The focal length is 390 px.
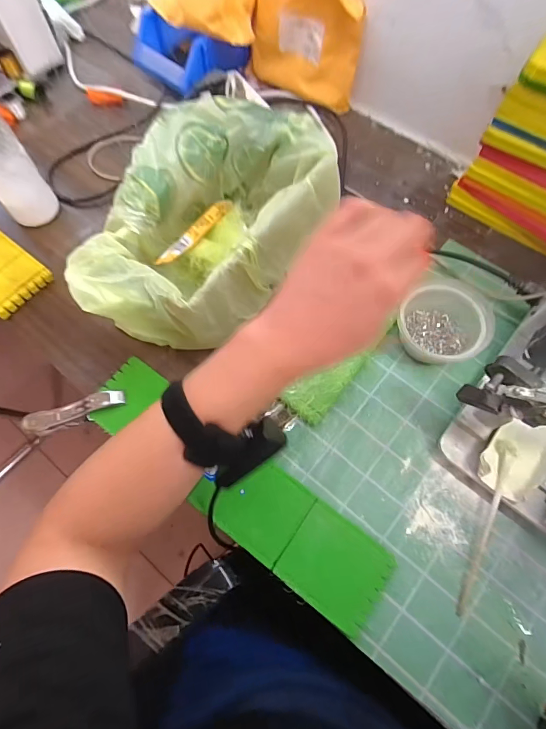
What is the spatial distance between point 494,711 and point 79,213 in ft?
2.364

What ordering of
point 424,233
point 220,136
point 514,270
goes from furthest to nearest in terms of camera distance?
point 514,270, point 220,136, point 424,233

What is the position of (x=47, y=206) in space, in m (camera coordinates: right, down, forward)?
(-0.307, -0.215, 0.526)

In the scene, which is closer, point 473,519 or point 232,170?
point 473,519

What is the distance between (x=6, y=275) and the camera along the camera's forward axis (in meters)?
0.488

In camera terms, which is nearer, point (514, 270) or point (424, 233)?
point (424, 233)

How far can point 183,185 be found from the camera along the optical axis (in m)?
0.424

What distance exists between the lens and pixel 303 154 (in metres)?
0.428

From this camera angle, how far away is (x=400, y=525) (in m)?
0.386

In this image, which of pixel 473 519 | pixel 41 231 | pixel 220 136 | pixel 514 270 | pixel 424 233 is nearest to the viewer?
pixel 424 233

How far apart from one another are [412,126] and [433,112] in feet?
0.122

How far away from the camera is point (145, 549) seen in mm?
982

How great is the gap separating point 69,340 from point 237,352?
0.930 feet

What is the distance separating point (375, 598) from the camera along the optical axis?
13.96 inches

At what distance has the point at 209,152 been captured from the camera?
1.424 ft

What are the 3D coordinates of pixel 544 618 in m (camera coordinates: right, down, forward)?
(0.253, 0.236, 0.360)

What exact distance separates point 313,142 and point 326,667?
1.843 feet

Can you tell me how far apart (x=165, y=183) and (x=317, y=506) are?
370 millimetres

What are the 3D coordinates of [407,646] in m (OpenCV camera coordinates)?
(0.122, 0.256, 0.351)

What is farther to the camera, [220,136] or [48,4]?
[48,4]

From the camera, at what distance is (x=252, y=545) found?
14.63 inches

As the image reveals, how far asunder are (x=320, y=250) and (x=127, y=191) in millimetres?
256

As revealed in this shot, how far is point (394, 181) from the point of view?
22.16 inches
